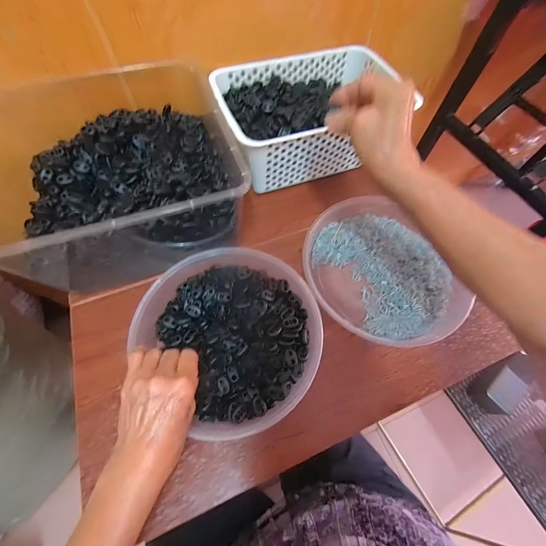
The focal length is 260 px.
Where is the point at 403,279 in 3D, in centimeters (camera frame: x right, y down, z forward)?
(19.2, 1.0, 38.7)

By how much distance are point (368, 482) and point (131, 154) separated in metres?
0.57

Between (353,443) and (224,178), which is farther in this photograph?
(353,443)

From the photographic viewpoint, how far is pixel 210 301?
0.34 m

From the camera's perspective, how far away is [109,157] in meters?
0.37

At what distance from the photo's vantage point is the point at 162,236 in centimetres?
32.5

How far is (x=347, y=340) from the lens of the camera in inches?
14.44

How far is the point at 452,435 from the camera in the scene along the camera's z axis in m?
0.76

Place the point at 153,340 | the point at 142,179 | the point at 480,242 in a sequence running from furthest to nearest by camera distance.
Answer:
1. the point at 142,179
2. the point at 153,340
3. the point at 480,242

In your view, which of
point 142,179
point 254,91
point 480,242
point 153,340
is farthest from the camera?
point 254,91

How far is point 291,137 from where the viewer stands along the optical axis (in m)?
0.38

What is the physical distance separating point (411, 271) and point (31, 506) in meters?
1.06

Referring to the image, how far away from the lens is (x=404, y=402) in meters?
0.33

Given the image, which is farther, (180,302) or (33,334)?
(33,334)

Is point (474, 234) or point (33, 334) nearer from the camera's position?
point (474, 234)

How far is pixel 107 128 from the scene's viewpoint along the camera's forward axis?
37.5cm

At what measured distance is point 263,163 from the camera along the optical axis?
15.84 inches

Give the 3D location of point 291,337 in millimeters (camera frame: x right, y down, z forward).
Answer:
(23, 79, 321)

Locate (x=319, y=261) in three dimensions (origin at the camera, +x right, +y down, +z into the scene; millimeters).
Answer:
(71, -18, 407)

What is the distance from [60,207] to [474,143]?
31.95 inches

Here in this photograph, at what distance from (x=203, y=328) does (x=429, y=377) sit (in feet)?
0.97

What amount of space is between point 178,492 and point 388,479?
0.953 ft

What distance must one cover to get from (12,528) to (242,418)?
84.4cm
